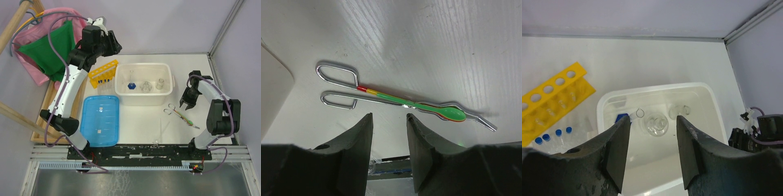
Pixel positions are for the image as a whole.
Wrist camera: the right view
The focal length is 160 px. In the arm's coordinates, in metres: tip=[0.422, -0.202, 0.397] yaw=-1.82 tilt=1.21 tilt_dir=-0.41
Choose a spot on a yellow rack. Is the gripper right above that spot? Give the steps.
Yellow rack: at (554, 87)
Where the gripper would land: (605, 138)
Gap right in the picture ≈ -0.139 m
Gap up in the picture ≈ 0.113 m
Picture right, in the arm's axes = (cos(yaw), sin(yaw)) = (cos(-1.82), sin(-1.82)) = (-0.247, -0.969)
Picture up, in the arm's axes = (-sin(yaw), cos(yaw)) = (0.969, -0.247)
Move = gap right * picture right + gap up * picture up = -0.139 * (-0.247, -0.969) + 0.113 * (0.969, -0.247) = (0.144, 0.107) m
New position = tip + move = (0.422, -0.202) + (0.144, 0.107) = (0.566, -0.095) m
Distance to move = sqrt(0.144^2 + 0.107^2) = 0.179 m
Lined up (within 0.02 m)? 0.179 >= 0.02, so no
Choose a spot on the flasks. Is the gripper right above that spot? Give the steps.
Flasks: at (656, 124)
Where the gripper would land: (605, 138)
Gap right in the picture ≈ 0.142 m
Gap up in the picture ≈ 0.040 m
Picture right, in the arm's axes = (cos(yaw), sin(yaw)) = (cos(-1.82), sin(-1.82)) = (-0.247, -0.969)
Picture up, in the arm's axes = (-sin(yaw), cos(yaw)) = (0.969, -0.247)
Move = gap right * picture right + gap up * picture up = 0.142 * (-0.247, -0.969) + 0.040 * (0.969, -0.247) = (0.004, -0.147) m
New position = tip + move = (0.422, -0.202) + (0.004, -0.147) = (0.426, -0.349) m
Distance to move = sqrt(0.004^2 + (-0.147)^2) = 0.147 m
Lined up (within 0.02 m)? 0.147 >= 0.02, so no
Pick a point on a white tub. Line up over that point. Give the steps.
White tub: at (656, 88)
Where the gripper would land: (605, 138)
Gap right in the picture ≈ 0.094 m
Gap up in the picture ≈ 0.114 m
Picture right, in the arm's axes = (cos(yaw), sin(yaw)) = (cos(-1.82), sin(-1.82)) = (-0.247, -0.969)
Picture up, in the arm's axes = (-sin(yaw), cos(yaw)) = (0.969, -0.247)
Move = gap right * picture right + gap up * picture up = 0.094 * (-0.247, -0.969) + 0.114 * (0.969, -0.247) = (0.087, -0.119) m
New position = tip + move = (0.422, -0.202) + (0.087, -0.119) = (0.509, -0.321) m
Distance to move = sqrt(0.087^2 + (-0.119)^2) = 0.147 m
Already lined up (within 0.02 m)? 0.147 >= 0.02, so no
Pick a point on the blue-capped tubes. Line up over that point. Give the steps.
Blue-capped tubes: at (558, 132)
Where the gripper would land: (605, 138)
Gap right in the picture ≈ -0.117 m
Gap up in the picture ≈ 0.007 m
Picture right, in the arm's axes = (cos(yaw), sin(yaw)) = (cos(-1.82), sin(-1.82)) = (-0.247, -0.969)
Picture up, in the arm's axes = (-sin(yaw), cos(yaw)) = (0.969, -0.247)
Move = gap right * picture right + gap up * picture up = -0.117 * (-0.247, -0.969) + 0.007 * (0.969, -0.247) = (0.036, 0.112) m
New position = tip + move = (0.422, -0.202) + (0.036, 0.112) = (0.458, -0.090) m
Distance to move = sqrt(0.036^2 + 0.112^2) = 0.118 m
Already lined up (within 0.02 m)? 0.118 >= 0.02, so no
